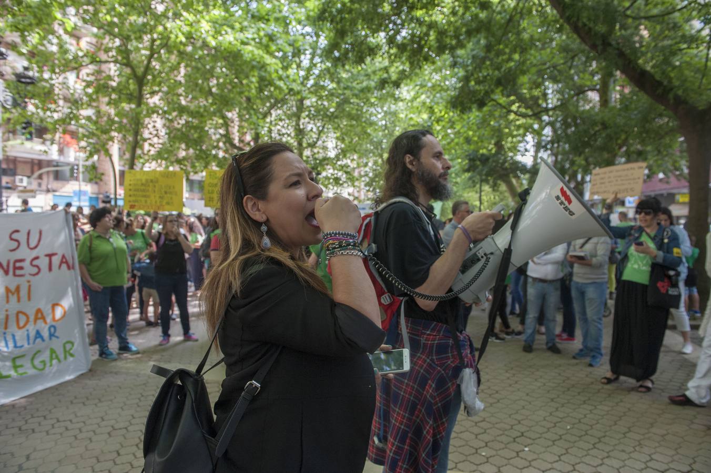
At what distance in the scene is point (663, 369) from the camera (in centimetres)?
623

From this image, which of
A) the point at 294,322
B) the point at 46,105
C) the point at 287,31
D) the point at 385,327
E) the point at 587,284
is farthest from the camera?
the point at 287,31

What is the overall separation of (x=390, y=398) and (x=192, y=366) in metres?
4.75

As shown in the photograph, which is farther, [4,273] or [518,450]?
[4,273]

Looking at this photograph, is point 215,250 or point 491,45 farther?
point 491,45

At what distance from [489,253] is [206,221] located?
16.0 m

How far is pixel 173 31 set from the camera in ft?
35.1

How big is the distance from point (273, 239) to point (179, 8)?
11534mm

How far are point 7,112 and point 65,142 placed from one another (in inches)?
748

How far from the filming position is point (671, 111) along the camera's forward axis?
7895 millimetres

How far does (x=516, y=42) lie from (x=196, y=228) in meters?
8.94

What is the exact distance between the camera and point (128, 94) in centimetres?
1281

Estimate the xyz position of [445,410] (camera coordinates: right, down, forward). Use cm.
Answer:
(40, 77, 218)

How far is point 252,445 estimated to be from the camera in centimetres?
128

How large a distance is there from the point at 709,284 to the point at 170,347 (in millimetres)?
9100

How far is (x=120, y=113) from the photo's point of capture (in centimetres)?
1303

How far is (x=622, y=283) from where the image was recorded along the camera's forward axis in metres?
5.46

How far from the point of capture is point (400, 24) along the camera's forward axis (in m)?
8.43

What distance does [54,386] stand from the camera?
550cm

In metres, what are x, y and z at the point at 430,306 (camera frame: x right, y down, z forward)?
(0.32, 0.30, 2.08)

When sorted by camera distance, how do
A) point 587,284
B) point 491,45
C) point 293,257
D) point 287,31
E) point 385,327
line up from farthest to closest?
point 287,31, point 491,45, point 587,284, point 385,327, point 293,257

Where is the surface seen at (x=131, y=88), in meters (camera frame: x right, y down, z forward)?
(-6.24, -4.14, 13.66)
